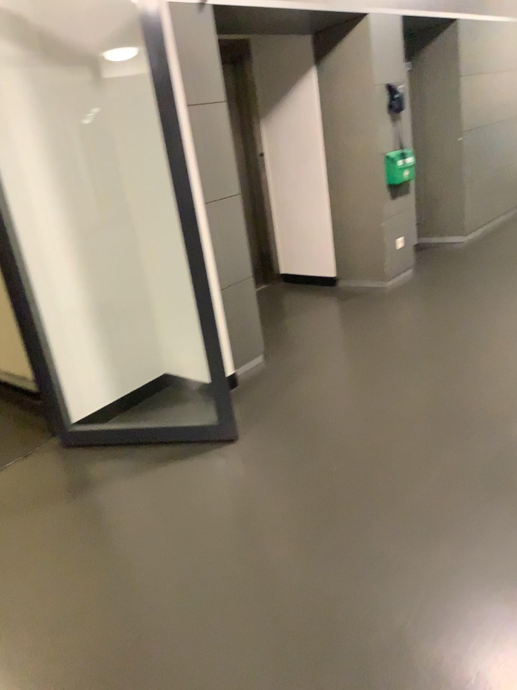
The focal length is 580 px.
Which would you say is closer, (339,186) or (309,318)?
(309,318)

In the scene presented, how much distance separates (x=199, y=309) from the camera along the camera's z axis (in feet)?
9.09

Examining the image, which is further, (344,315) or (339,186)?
(339,186)

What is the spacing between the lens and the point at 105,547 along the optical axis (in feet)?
7.38

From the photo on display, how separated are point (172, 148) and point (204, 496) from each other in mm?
1550

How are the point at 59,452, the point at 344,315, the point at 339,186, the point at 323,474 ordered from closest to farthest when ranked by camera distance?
1. the point at 323,474
2. the point at 59,452
3. the point at 344,315
4. the point at 339,186

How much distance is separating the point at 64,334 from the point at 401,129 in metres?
3.14

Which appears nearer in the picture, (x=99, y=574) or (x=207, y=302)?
(x=99, y=574)

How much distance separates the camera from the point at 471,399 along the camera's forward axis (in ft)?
9.39

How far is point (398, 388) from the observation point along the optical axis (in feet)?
10.2

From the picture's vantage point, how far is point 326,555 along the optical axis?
202cm

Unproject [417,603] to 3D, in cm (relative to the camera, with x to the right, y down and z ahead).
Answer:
(49, 81, 176)

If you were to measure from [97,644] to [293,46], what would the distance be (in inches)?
176

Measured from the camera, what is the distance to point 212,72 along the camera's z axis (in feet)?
10.2

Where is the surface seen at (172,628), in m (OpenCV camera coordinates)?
(-0.27, 0.92, 1.82)

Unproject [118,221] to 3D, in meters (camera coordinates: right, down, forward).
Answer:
(-0.78, -0.65, 3.24)

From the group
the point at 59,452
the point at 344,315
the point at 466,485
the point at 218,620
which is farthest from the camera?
the point at 344,315

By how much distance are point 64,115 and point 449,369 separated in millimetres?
2439

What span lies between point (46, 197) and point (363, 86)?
2.77m

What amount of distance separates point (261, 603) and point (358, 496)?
2.08 feet

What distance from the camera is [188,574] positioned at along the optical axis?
204 centimetres

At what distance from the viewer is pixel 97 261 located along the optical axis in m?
3.18

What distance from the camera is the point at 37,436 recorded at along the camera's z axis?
3.24m
